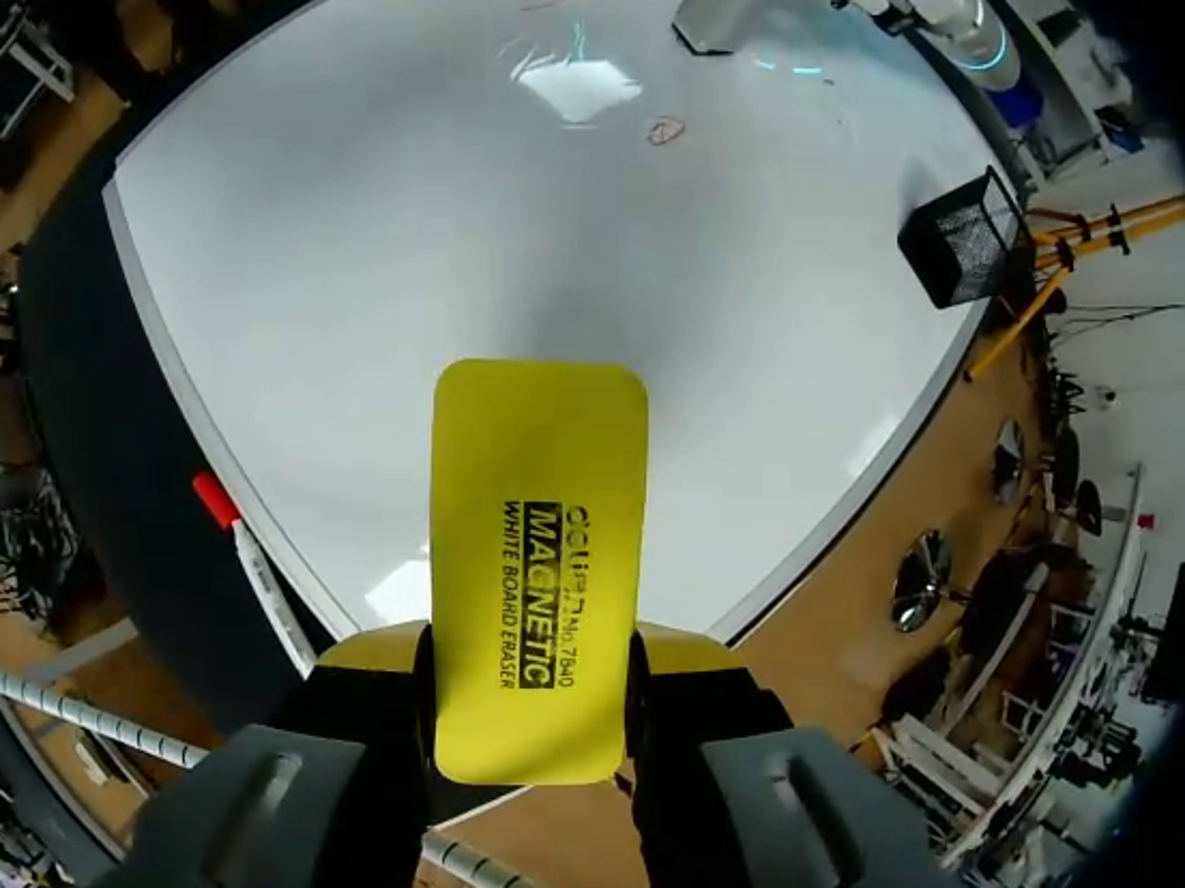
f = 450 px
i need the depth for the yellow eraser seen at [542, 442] 9.2 cm
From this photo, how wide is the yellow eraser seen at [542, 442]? 4.4 cm
